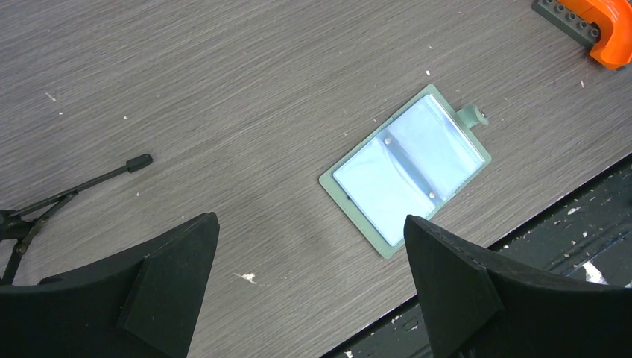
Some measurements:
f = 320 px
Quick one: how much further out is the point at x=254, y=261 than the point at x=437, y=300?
19.4 cm

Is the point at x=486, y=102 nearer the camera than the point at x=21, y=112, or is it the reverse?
the point at x=21, y=112

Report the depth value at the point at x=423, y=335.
31.6 cm

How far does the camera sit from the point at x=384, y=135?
31.9 cm

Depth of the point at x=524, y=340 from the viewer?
6.4 cm

